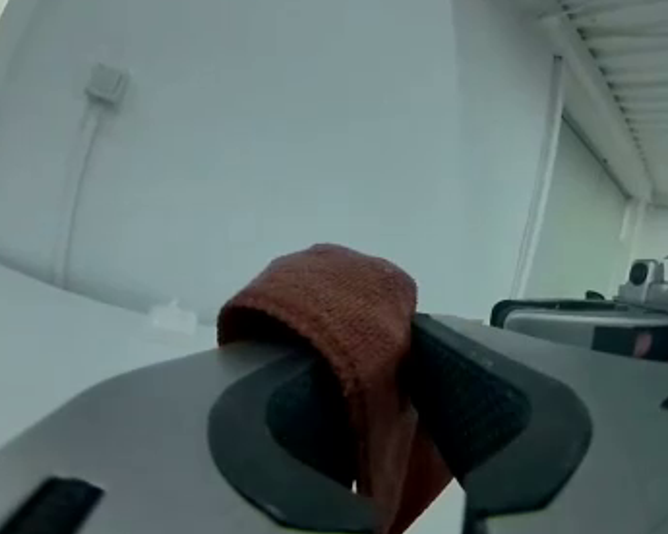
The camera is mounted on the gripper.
1. What's the distance from my viewpoint to the spot at pixel column 440, row 151? Reply in plain English.
About 101.7 centimetres.
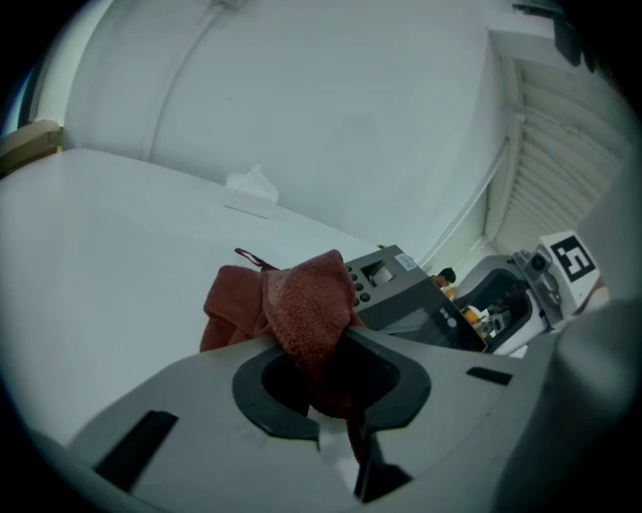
2. What's the distance from my viewpoint to the spot at pixel column 280, row 248? Reply in plain English.
About 24.3 centimetres.
